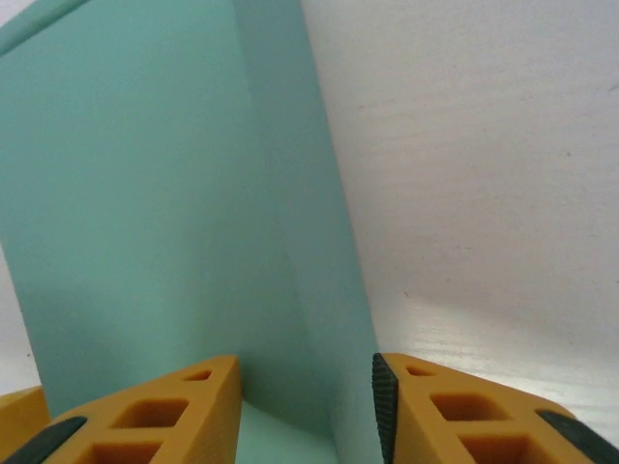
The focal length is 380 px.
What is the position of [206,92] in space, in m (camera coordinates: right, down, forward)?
(-0.027, -0.035, 0.095)

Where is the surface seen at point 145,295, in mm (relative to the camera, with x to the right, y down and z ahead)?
(-49, 19, 112)

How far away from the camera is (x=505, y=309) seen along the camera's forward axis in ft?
0.33

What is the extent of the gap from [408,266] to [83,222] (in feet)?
0.33

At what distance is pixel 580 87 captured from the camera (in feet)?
0.29

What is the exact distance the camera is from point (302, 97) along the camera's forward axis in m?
0.11

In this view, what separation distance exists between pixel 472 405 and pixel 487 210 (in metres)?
0.05

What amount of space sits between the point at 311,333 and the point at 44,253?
0.321 ft

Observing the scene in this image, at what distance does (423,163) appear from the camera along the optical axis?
0.342ft

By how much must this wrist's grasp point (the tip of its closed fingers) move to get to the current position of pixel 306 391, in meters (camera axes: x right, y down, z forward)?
(-0.002, 0.005, 0.003)

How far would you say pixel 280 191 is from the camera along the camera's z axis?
96mm

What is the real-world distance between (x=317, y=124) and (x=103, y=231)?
0.07 m

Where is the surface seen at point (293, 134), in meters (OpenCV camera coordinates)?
(-0.005, -0.027, 0.104)

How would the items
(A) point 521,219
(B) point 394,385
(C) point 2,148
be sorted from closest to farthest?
1. (B) point 394,385
2. (A) point 521,219
3. (C) point 2,148

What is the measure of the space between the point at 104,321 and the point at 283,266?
67mm

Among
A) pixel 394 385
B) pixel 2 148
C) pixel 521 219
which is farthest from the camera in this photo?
pixel 2 148

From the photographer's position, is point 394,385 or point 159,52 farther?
point 159,52

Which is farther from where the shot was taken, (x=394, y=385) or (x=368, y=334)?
(x=368, y=334)

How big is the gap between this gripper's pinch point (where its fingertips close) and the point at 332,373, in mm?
7

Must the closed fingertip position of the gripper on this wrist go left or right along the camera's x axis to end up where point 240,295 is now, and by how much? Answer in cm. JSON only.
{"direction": "left", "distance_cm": 2.0}

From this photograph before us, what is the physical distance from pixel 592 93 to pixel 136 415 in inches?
4.69

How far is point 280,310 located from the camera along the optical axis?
0.10 metres

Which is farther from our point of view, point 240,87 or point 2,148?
point 2,148

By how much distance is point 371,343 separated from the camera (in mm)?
116

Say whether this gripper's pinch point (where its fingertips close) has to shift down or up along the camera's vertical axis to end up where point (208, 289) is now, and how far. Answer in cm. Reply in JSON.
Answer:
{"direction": "up", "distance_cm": 2.0}

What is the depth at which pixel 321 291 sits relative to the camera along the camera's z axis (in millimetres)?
103

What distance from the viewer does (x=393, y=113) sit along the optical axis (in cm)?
10.5
